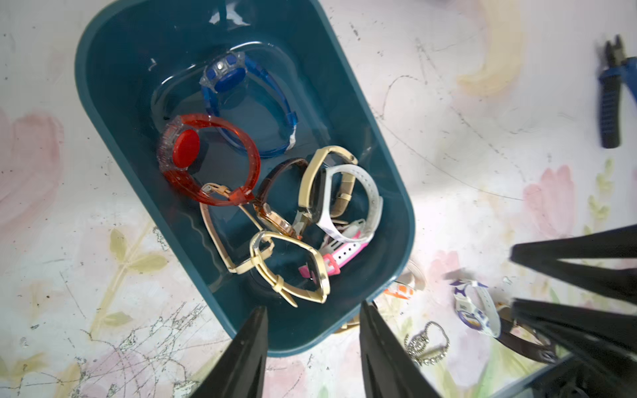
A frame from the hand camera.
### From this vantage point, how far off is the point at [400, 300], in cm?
It's about 25.9 centimeters away.

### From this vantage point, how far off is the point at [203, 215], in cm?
It's roughly 18.3 centimeters from the lens.

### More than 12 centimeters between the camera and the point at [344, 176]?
Yes

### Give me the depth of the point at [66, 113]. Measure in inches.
Estimated at 7.0 inches.

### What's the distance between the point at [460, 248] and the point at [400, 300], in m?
Straight line: 0.100 meters.

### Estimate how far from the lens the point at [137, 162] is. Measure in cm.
About 14.2 centimeters from the camera.

